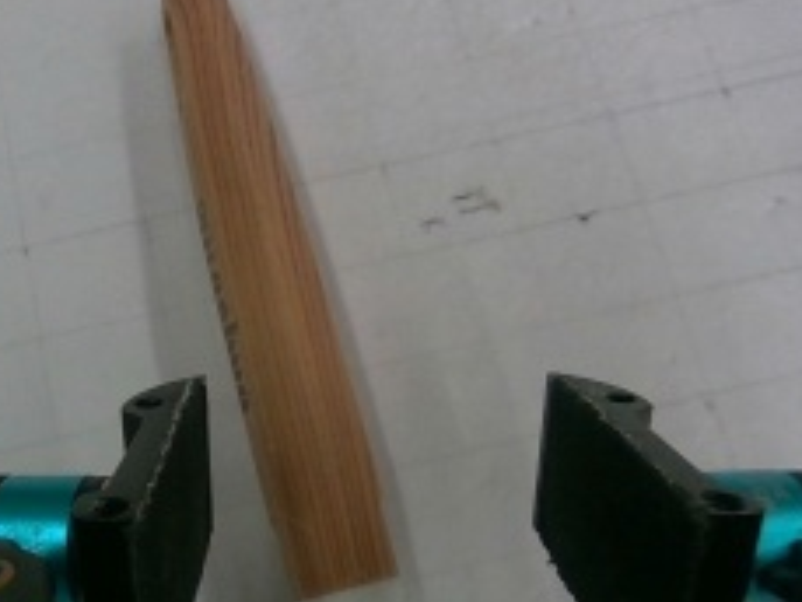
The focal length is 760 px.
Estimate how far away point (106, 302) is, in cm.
14.7
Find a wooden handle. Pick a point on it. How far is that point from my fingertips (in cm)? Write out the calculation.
Where the fingertips would meet: pixel (357, 449), depth ≈ 11.2 cm
Wooden handle: pixel (309, 449), depth ≈ 11.7 cm
Forward = object depth − fingertip depth = 11.7 − 11.2 = 0.5 cm
Right of the fingertips ≈ -0.7 cm
Down from the fingertips ≈ 0.0 cm
Straight-line distance = √(forward² + right² + down²) = √(0.5² + (-0.7)² + 0.0²) = 0.9 cm
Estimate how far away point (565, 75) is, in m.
0.15
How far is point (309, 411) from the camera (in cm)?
11.9
